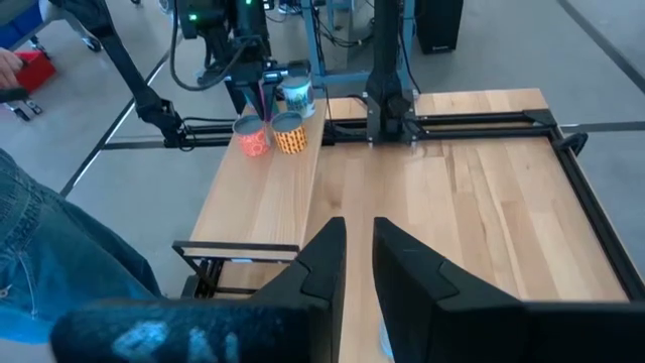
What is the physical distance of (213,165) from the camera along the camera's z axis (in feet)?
7.12

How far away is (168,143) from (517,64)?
8.139 feet

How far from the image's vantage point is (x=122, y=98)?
119.53 inches

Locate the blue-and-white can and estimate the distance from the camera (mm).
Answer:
(297, 96), 672 mm

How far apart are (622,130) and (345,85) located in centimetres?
166.3

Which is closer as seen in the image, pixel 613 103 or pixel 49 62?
pixel 613 103

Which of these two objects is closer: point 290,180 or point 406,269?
point 406,269

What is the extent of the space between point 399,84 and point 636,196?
1621mm

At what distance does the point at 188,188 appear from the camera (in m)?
2.07

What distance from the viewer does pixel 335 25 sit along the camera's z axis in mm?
2702

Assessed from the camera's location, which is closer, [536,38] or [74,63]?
[536,38]

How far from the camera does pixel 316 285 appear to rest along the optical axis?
6.2 cm

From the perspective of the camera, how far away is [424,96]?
3.085ft

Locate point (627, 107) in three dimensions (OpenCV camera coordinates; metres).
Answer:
(1.843, -0.434, 1.954)

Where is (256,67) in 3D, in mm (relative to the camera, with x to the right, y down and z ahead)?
(-109, -188, 547)

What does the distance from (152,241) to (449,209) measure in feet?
5.56

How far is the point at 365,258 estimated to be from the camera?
0.64m

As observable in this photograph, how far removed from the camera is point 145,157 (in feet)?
7.69
